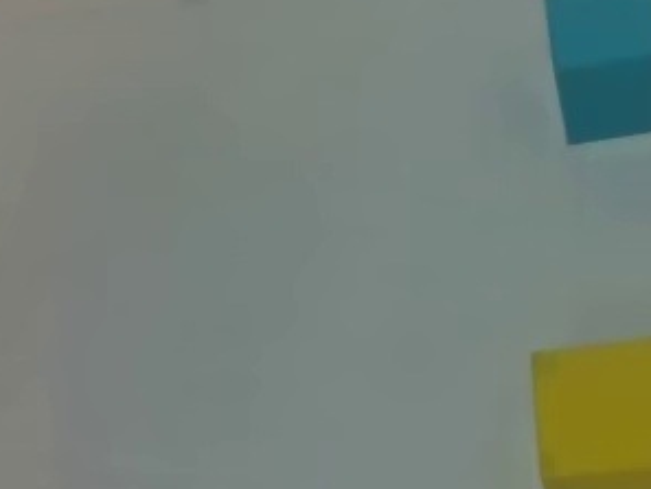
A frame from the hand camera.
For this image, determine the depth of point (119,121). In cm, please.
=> approximately 51 centimetres
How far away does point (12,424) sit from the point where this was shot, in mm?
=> approximately 430 millimetres
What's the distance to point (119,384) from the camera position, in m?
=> approximately 0.43 metres
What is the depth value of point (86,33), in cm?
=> approximately 54 centimetres
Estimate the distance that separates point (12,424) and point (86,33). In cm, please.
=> approximately 18 centimetres
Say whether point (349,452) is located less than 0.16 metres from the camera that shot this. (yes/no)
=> no
